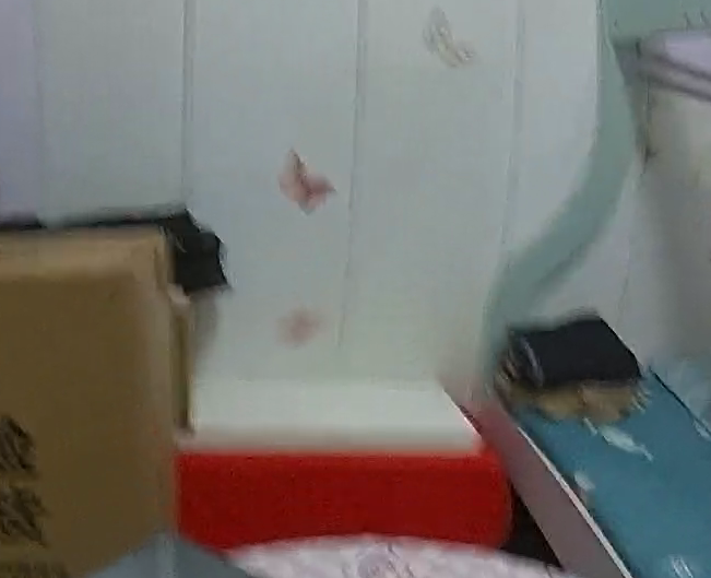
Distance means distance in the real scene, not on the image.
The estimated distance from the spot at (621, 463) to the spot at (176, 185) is 117 cm.
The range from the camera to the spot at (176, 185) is 155 cm.
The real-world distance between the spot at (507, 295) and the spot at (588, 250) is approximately 27 cm.
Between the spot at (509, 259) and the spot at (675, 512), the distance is 78 cm.
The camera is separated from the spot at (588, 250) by 176 cm.
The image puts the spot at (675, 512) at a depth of 117 cm.
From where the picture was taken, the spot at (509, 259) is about 174 cm away.
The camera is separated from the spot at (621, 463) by 134 cm.
